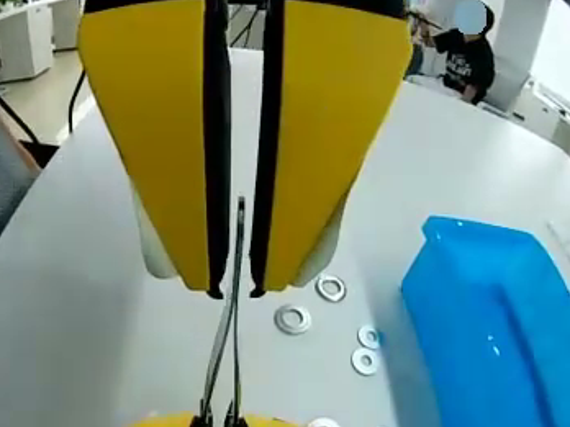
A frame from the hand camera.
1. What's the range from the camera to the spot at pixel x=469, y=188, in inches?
14.2in
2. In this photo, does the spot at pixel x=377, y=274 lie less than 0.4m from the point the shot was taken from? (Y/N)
Y
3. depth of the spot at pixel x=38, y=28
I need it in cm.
223.5cm
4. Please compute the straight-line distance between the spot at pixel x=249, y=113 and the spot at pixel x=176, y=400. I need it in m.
0.314m
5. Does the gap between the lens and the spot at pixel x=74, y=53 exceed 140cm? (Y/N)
Y
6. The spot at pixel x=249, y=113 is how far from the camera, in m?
0.377m
